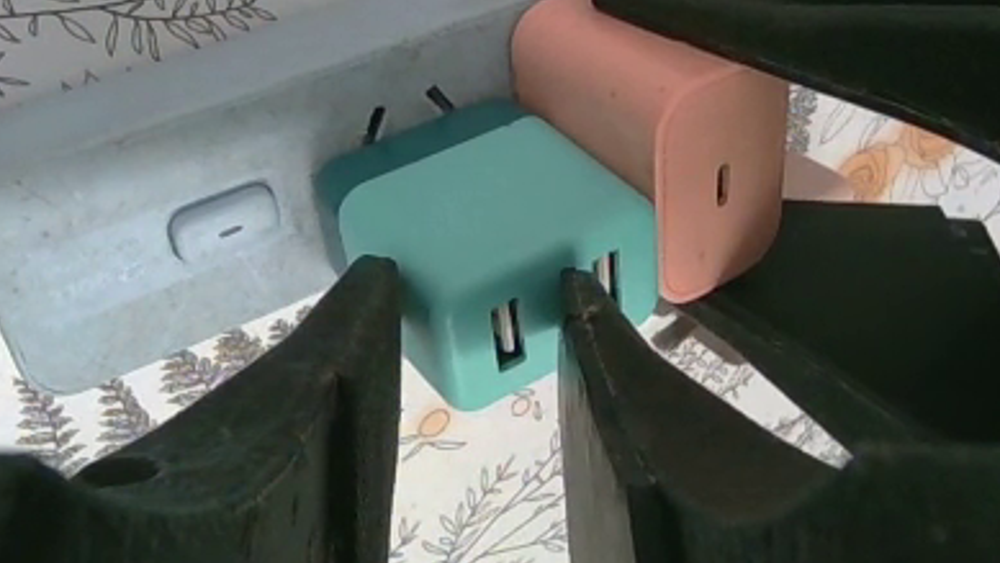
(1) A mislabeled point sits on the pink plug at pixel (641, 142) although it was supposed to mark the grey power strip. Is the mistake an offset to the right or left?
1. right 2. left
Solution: 1. right
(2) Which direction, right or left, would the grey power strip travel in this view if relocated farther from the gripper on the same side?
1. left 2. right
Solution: 1. left
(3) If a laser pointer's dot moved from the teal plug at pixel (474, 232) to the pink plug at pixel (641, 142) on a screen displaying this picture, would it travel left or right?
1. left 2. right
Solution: 2. right
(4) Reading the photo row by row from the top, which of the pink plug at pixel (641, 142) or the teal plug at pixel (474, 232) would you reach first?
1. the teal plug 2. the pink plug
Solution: 2. the pink plug
